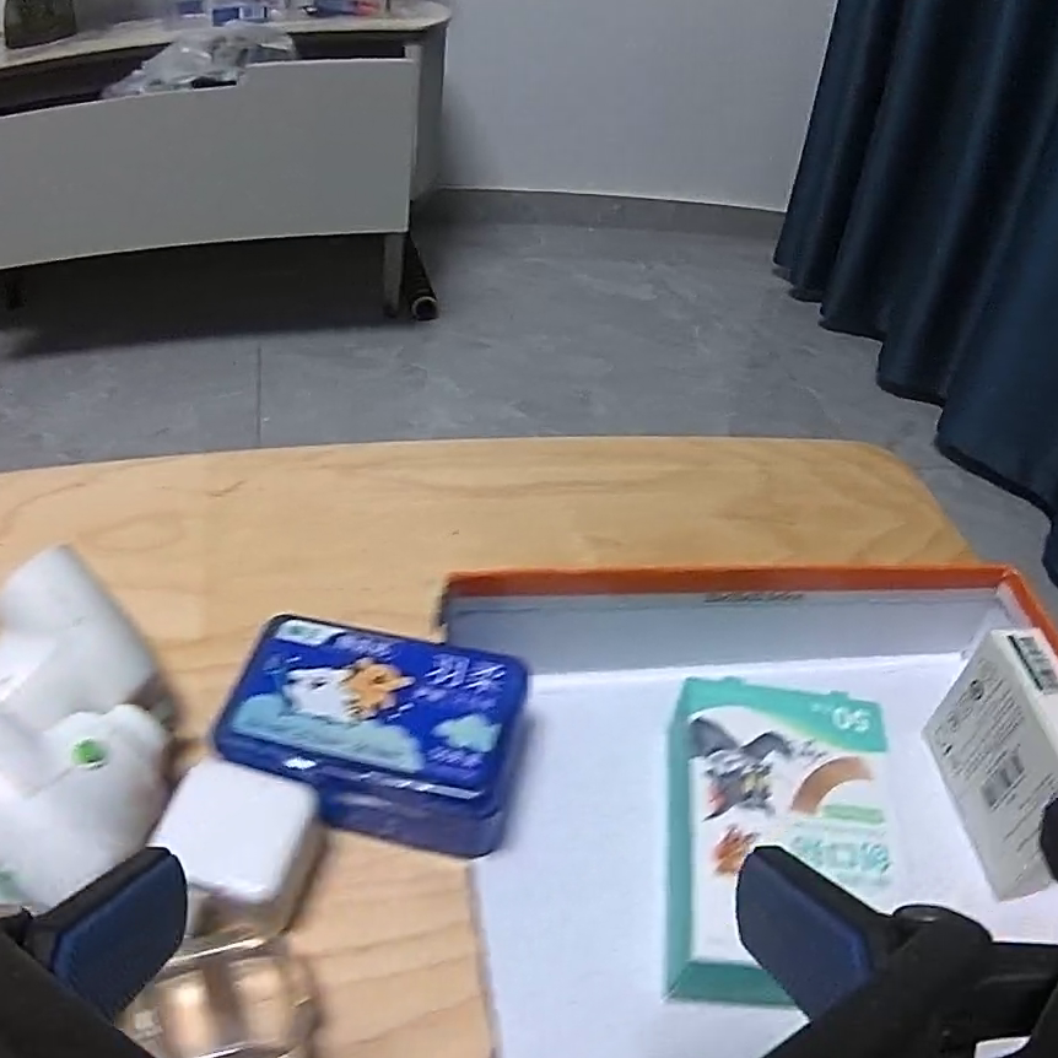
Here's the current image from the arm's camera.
Input: Check whether the width of the blue tin at (376,730) is under 3 cm.
Output: no
Input: The TV cabinet at (174,144) or the blue tin at (376,730): which one is nearer the camera?
Output: blue tin
Input: Who's farther from the camera here, the green cartoon box at (787,816) or the orange-rimmed tray at (725,583)?
Output: orange-rimmed tray
Input: How far off is the wooden table at (274,509) from whoever took this picture (centimetres)? Digits only.
Output: 38.2
Input: Need depth of the white box at (1004,755) from the camera. Measure in centimetres. Digits only.
Output: 26.8
